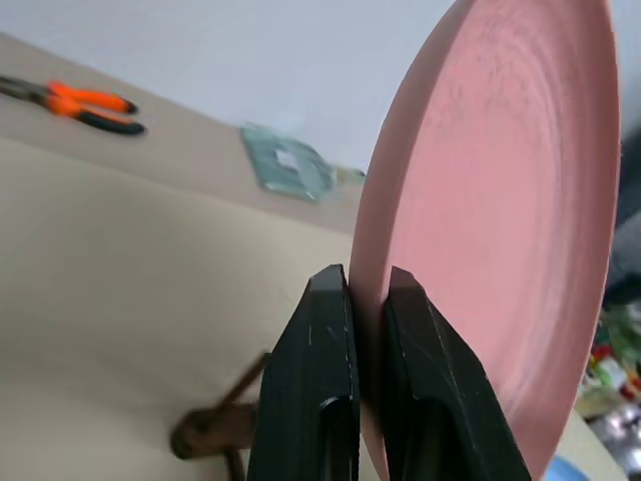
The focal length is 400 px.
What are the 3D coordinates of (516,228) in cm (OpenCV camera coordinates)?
(9.2, -0.6, 18.5)

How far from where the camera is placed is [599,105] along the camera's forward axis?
0.607 ft

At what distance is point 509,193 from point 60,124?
412mm

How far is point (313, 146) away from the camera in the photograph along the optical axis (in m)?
0.695

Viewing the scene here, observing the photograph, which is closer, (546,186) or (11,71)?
(546,186)

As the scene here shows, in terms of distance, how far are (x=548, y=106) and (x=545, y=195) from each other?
0.045 metres

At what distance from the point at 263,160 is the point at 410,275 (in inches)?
20.47

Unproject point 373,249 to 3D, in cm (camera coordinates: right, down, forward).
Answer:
(1.0, 0.1, 7.6)

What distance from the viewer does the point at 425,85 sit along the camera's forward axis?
78 mm

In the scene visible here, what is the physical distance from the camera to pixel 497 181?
159 mm

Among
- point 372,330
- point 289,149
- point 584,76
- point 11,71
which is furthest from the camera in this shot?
point 289,149

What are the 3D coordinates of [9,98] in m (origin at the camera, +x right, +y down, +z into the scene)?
(-0.295, -0.136, 0.369)

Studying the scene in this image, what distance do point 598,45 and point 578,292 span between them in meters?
0.122

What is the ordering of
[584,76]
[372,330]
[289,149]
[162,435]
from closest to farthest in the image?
[372,330] < [584,76] < [162,435] < [289,149]

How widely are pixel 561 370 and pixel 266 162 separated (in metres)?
0.463

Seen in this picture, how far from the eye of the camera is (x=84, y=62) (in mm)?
480

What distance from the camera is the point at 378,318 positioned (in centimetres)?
7.5

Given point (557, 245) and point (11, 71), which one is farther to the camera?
point (11, 71)

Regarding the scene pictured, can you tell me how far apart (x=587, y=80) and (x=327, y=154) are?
0.559 meters

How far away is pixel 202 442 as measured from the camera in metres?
0.238

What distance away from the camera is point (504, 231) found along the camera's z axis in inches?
6.89

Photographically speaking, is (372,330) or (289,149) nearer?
(372,330)

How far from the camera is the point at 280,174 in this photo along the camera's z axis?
570 millimetres
